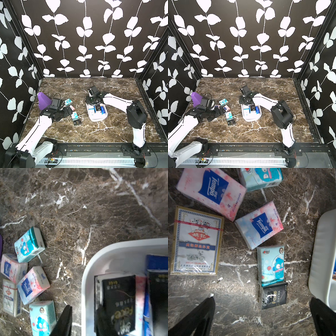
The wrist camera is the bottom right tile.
the card box at pixel (196, 241) long side:
8.7 cm
the card box at pixel (196, 241) depth value:
13.6 cm
lens-to-storage box at pixel (320, 255) distance:
23.0 cm
point-to-point distance the storage box at pixel (320, 255)–the card box at pixel (196, 241):
25.3 cm
